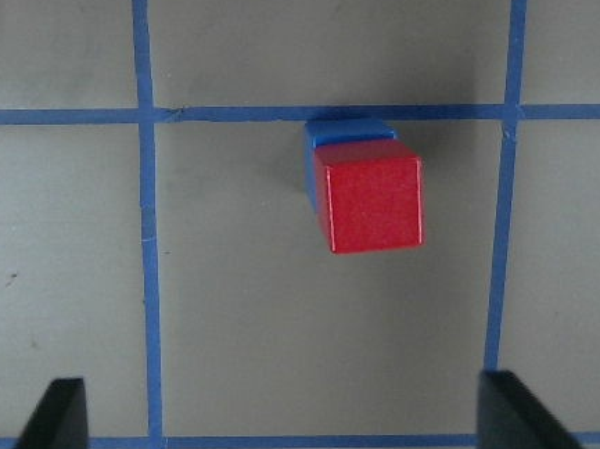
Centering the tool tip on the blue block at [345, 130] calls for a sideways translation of 0.056 meters to the right.
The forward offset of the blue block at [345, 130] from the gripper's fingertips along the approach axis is 0.226 meters.
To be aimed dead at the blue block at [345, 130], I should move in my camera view up.
